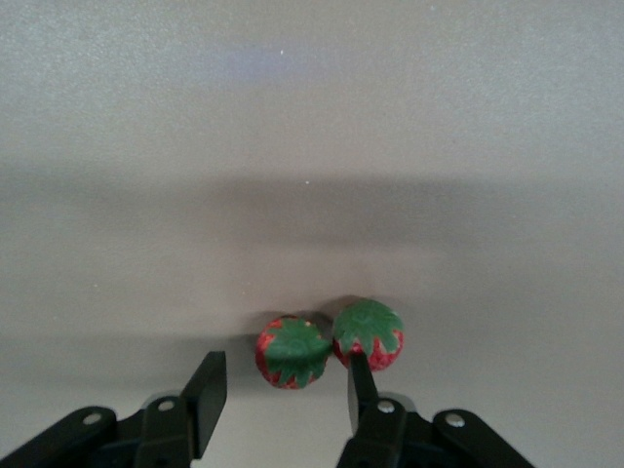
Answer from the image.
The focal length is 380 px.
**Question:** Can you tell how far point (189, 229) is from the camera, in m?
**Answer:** 0.153 meters.

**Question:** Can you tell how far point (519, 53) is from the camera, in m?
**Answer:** 0.149 meters.

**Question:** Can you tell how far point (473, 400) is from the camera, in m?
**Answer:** 0.192 meters.

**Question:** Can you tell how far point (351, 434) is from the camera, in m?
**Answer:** 0.190 meters.

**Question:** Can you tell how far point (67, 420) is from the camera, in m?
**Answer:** 0.108 meters.

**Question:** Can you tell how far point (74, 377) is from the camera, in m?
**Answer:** 0.164 meters.

